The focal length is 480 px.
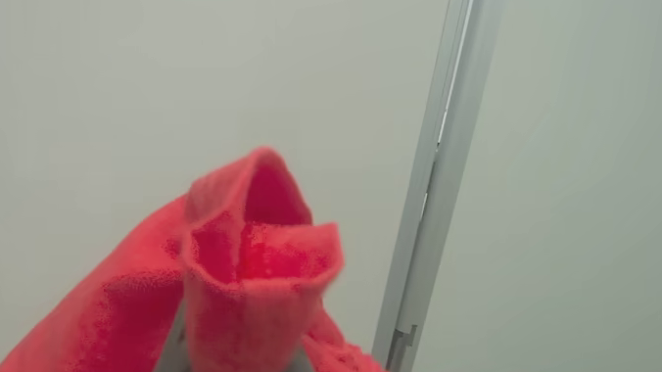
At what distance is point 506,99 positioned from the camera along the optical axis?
0.73 meters

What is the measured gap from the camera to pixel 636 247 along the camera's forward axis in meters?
0.82

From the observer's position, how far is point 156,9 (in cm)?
55.7

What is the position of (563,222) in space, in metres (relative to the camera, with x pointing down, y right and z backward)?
(0.058, 0.341, -0.783)

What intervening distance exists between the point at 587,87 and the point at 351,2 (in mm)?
369

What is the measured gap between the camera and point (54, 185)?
0.54 meters

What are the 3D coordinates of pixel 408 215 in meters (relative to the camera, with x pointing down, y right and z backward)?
(0.043, 0.106, -0.705)

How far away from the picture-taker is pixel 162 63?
56.7cm

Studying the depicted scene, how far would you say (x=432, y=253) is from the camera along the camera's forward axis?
0.73m

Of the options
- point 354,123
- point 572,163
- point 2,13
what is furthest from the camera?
point 572,163

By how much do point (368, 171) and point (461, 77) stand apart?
6.96 inches

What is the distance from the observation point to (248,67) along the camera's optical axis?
0.60 m

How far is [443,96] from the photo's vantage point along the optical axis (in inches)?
27.31

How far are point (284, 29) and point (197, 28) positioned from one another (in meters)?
0.11

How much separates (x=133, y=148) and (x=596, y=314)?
2.442 ft

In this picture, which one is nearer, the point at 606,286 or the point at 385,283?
the point at 385,283

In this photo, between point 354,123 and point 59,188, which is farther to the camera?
point 354,123

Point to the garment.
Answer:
[248,270]
